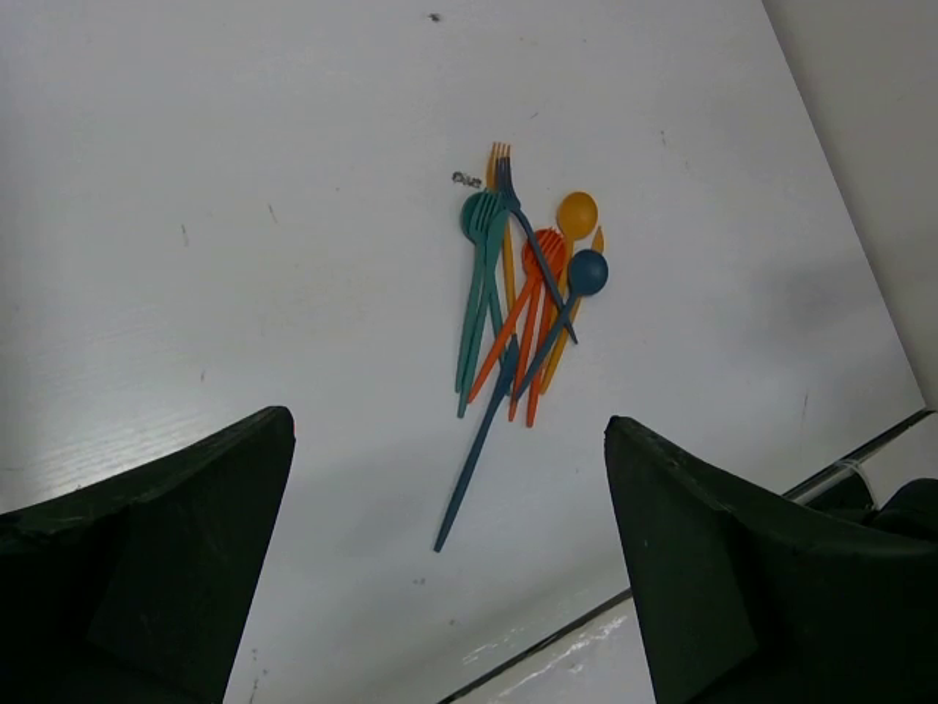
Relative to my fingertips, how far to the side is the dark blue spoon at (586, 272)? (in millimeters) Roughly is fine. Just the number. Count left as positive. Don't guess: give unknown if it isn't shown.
-111

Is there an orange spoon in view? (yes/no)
Yes.

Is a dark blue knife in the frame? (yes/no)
Yes.

